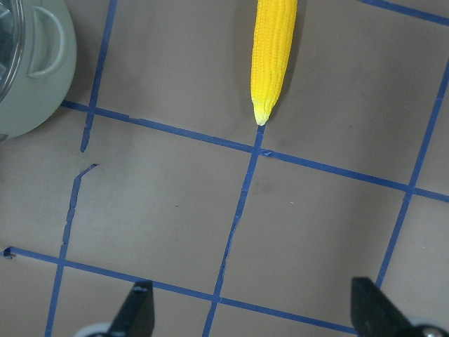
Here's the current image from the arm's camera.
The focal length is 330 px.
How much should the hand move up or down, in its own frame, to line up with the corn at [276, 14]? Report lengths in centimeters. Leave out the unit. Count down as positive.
-22.5
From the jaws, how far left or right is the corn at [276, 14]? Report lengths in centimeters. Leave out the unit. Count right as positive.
4.9
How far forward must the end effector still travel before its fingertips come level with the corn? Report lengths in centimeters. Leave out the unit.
27.0
